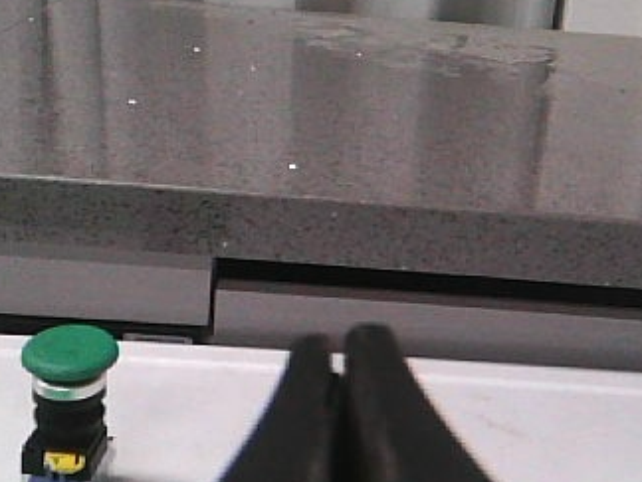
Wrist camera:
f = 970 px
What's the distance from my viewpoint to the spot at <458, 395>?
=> The spot at <458, 395> sits about 547 mm away.
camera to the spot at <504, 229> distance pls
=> 540 mm or so.
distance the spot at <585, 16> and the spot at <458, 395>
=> Roughly 723 mm in a straight line.
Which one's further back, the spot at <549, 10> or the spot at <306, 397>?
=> The spot at <549, 10>, I'd say.
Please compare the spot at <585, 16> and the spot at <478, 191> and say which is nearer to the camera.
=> The closer one is the spot at <478, 191>.
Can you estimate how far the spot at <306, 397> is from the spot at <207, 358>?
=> It comes to 472 mm.
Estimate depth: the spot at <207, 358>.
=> Roughly 562 mm.
